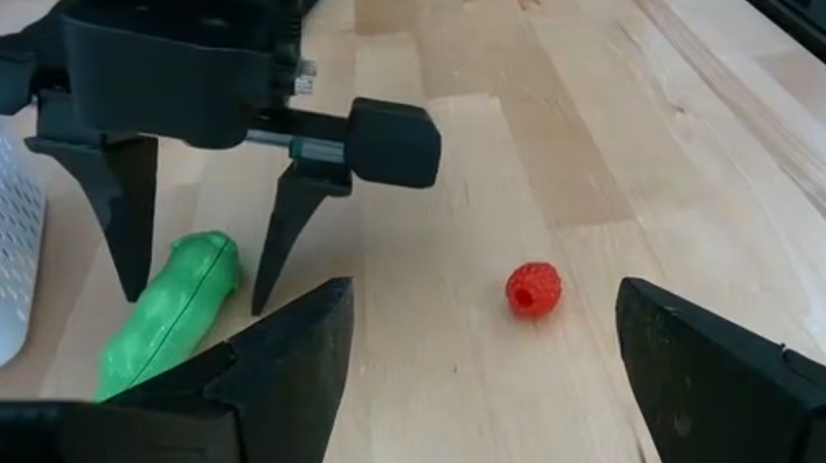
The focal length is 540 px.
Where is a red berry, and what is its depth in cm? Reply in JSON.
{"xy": [531, 287], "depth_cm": 22.9}
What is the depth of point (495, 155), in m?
0.32
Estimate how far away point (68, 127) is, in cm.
20.0
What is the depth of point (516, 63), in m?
0.39
